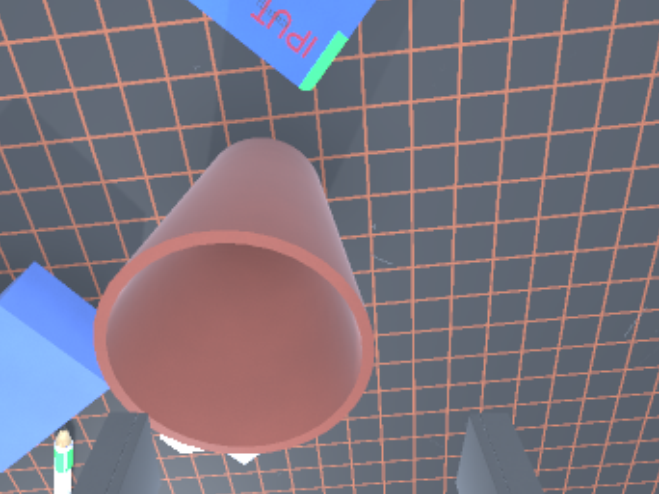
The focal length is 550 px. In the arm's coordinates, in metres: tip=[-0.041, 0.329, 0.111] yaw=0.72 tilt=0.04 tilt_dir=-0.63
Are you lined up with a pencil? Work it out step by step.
Pencil: at (62, 469)
Spot straight below the gripper: (306, 194)
Gap right in the image ≈ -0.132 m
Gap up in the image ≈ -0.155 m
Image right, in the arm's axes = (cos(yaw), sin(yaw)) = (cos(0.72), sin(0.72)) = (0.752, 0.659)
Image up, in the arm's axes = (-sin(yaw), cos(yaw)) = (-0.659, 0.752)
Move = gap right × image right + gap up × image up = -0.132 × (0.752, 0.659) + (-0.155) × (-0.659, 0.752) = (0.003, -0.204) m
Target = tip + move = (-0.041, 0.329) + (0.003, -0.204) = (-0.038, 0.125) m
Distance to move = √(0.003² + (-0.204)²) = 0.204 m
Lined up (within 0.02 m)? 0.204 ≥ 0.02, so no
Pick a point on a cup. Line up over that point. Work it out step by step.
Cup: at (239, 311)
Spot straight below the gripper: (306, 194)
Gap right in the image ≈ -0.024 m
Gap up in the image ≈ -0.028 m
Image right, in the arm's axes = (cos(yaw), sin(yaw)) = (cos(0.72), sin(0.72)) = (0.752, 0.659)
Image up, in the arm's axes = (-sin(yaw), cos(yaw)) = (-0.659, 0.752)
Move = gap right × image right + gap up × image up = -0.024 × (0.752, 0.659) + (-0.028) × (-0.659, 0.752) = (0.000, -0.037) m
Target = tip + move = (-0.041, 0.329) + (0.000, -0.037) = (-0.041, 0.292) m
Distance to move = √(0.000² + (-0.037)²) = 0.037 m
Lined up before the move (within 0.02 m)? 0.037 ≥ 0.02, so no
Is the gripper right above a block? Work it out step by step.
Block: at (10, 373)
Spot straight below the gripper: (306, 194)
Gap right in the image ≈ -0.122 m
Gap up in the image ≈ -0.067 m
Image right, in the arm's axes = (cos(yaw), sin(yaw)) = (cos(0.72), sin(0.72)) = (0.752, 0.659)
Image up, in the arm's axes = (-sin(yaw), cos(yaw)) = (-0.659, 0.752)
Move = gap right × image right + gap up × image up = -0.122 × (0.752, 0.659) + (-0.067) × (-0.659, 0.752) = (-0.048, -0.131) m
Target = tip + move = (-0.041, 0.329) + (-0.048, -0.131) = (-0.089, 0.198) m
Distance to move = √((-0.048)² + (-0.131)²) = 0.140 m
Lined up (within 0.02 m)? 0.140 ≥ 0.02, so no
